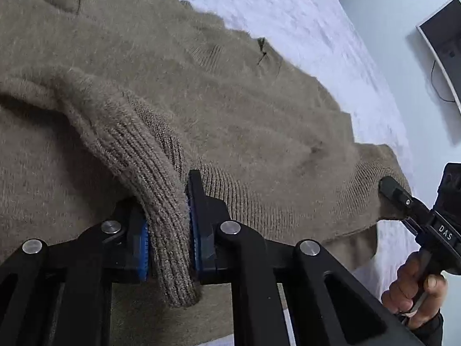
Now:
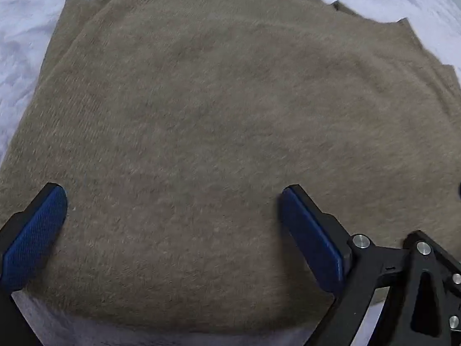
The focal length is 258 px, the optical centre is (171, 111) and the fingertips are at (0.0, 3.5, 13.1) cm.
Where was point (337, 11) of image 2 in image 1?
[261, 52]
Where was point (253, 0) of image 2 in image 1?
[190, 31]
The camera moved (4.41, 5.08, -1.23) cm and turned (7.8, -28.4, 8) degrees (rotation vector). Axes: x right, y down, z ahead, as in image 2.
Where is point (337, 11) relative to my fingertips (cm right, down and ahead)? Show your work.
Match in image 1: (261, 52)
Lens distortion: too large to triangulate
Depth by eye ≈ 23.1 cm
Right of the camera ≈ 18.8 cm
Down from the camera ≈ -11.3 cm
Offset = (right, down, depth) - fingertips = (18.8, -11.3, 23.1) - (0.0, 3.5, 13.1) = (18.8, -14.8, 10.0) cm
Is that point where the fingertips would close? no
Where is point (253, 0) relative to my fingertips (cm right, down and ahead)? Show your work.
Match in image 1: (190, 31)
Lens distortion: too large to triangulate
Depth by eye ≈ 22.4 cm
Right of the camera ≈ 7.9 cm
Down from the camera ≈ -10.8 cm
Offset = (right, down, depth) - fingertips = (7.9, -10.8, 22.4) - (0.0, 3.5, 13.1) = (7.9, -14.3, 9.3) cm
Is that point where the fingertips would close? no
